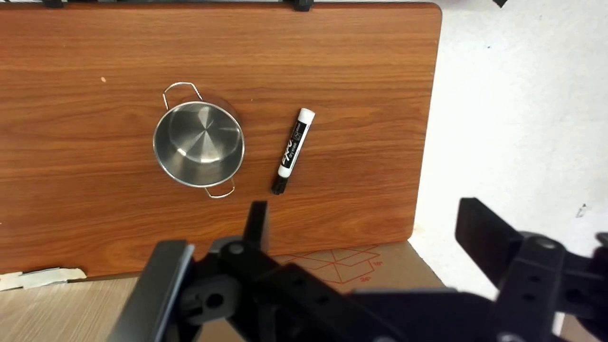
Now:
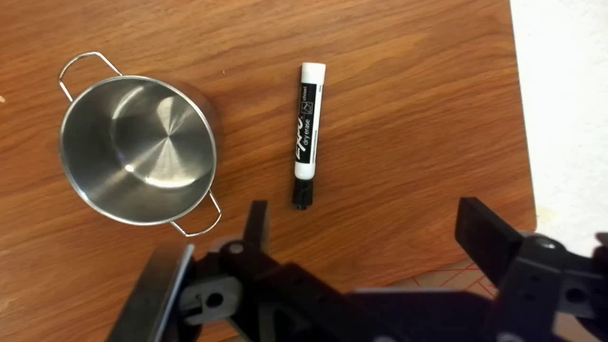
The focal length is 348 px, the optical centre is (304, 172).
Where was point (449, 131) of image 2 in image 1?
[376, 168]
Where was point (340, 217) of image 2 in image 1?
[298, 203]
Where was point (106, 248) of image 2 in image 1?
[142, 189]
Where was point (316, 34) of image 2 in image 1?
[313, 93]
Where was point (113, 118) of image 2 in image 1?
[173, 110]
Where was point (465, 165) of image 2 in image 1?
[380, 190]
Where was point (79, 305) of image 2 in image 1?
[111, 221]
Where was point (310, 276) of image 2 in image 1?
on the gripper
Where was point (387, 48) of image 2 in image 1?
[353, 111]
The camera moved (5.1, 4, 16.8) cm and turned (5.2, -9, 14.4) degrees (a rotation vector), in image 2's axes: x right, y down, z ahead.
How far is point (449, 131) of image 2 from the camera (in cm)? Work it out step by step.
In image 1: (376, 168)
Lens distortion: small
Corrected for the turn = (376, 168) rotated by (-5.2, 9, -14.4) degrees = (436, 174)
Shift in y = 174 - 131 = 43 px
Pixels from centre = 174 - 172 = 2 px
Depth = (focal length × move down - pixels from centre × move ahead) / shift = (348 × 4 - 2 × 16.8) / 43 = (1392 - 33.6) / 43 = 1358.4 / 43 = 31.6 cm
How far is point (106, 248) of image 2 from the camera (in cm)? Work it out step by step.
In image 1: (142, 189)
Lens distortion: small
Corrected for the turn = (142, 189) rotated by (-5.2, 9, -14.4) degrees = (215, 250)
Shift in x = 215 - 106 = 109 px
Pixels from centre = 215 - 304 = -89 px
Depth = (focal length × move right - pixels from centre × move ahead) / shift = (348 × 5.1 - (-89) × 16.8) / 109 = (1774.8 - (-1495.2)) / 109 = 3270 / 109 = 30.0 cm
